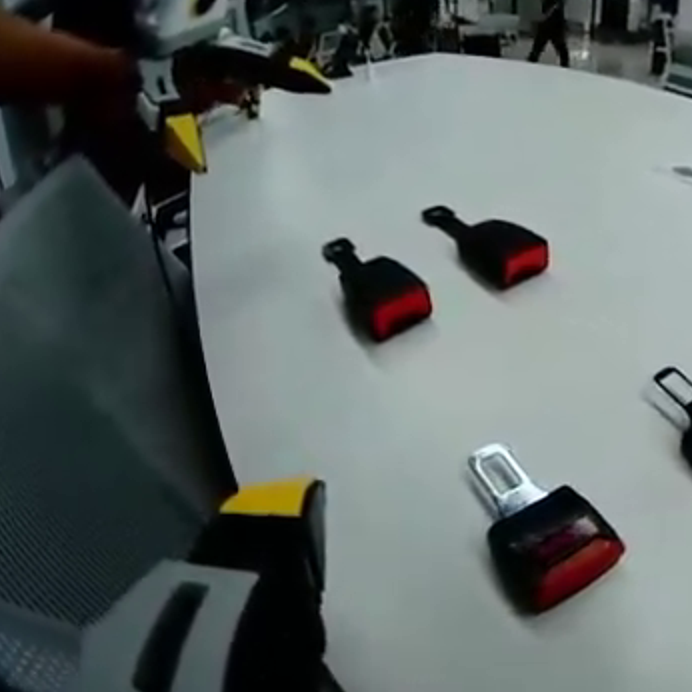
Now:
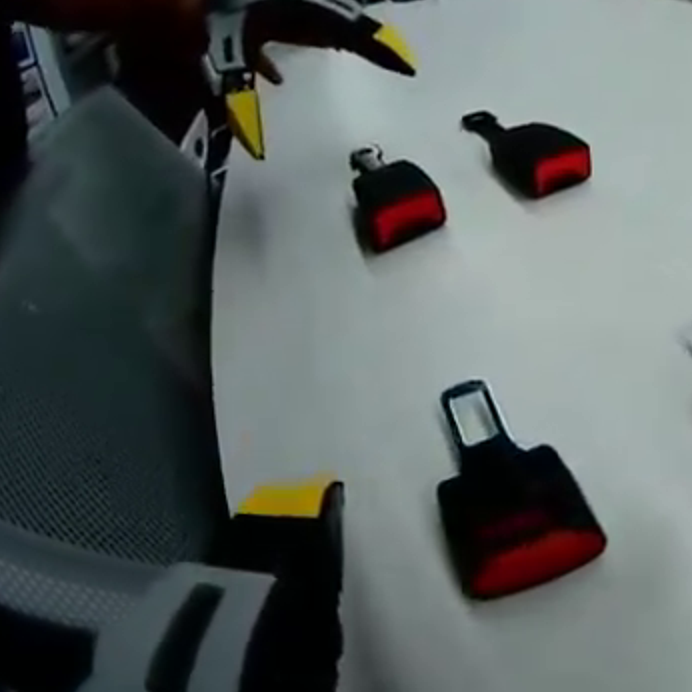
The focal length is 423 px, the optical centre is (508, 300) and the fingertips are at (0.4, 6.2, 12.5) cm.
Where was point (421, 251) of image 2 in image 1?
[414, 340]
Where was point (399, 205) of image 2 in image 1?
[392, 300]
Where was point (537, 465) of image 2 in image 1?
[560, 500]
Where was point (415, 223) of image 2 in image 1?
[407, 316]
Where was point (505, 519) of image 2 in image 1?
[549, 543]
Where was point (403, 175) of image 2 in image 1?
[386, 271]
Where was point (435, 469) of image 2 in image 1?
[474, 521]
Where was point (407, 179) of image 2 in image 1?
[391, 275]
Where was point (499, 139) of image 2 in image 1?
[462, 234]
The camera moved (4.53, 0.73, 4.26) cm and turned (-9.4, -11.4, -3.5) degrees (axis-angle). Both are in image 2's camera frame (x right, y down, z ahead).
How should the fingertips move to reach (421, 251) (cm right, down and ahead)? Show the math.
Match in image 1: (414, 340)
Lens distortion: small
Without the rotation = (414, 340) rotated by (9.4, 11.4, 3.5) degrees = (500, 267)
Disparity in x = 500 - 421 = 79 px
Pixels from centre = 500 - 508 = -8 px
Depth = (focal length * move right - pixels from centre * move ahead) / disparity = (423 * 4.53 - (-8) * 4.26) / 79 = (1916.19 - (-34.08)) / 79 = 1950.27 / 79 = 24.7 cm
Right of the camera ≈ -5.2 cm
Down from the camera ≈ -3.0 cm
Offset = (right, down, depth) - fingertips = (-5.2, -3.0, 24.7) - (0.4, 6.2, 12.5) = (-5.6, -9.2, 12.2) cm
Between the fingers? no
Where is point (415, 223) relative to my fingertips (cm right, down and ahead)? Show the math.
Match in image 1: (407, 316)
Lens distortion: small
Without the rotation = (407, 316) rotated by (9.4, 11.4, 3.5) degrees = (494, 243)
Disparity in x = 494 - 415 = 79 px
Pixels from centre = 494 - 508 = -14 px
Depth = (focal length * move right - pixels from centre * move ahead) / disparity = (423 * 4.53 - (-14) * 4.26) / 79 = (1916.19 - (-59.64)) / 79 = 1975.83 / 79 = 25.0 cm
Right of the camera ≈ -5.7 cm
Down from the camera ≈ -4.7 cm
Offset = (right, down, depth) - fingertips = (-5.7, -4.7, 25.0) - (0.4, 6.2, 12.5) = (-6.1, -10.9, 12.5) cm
Between the fingers? no
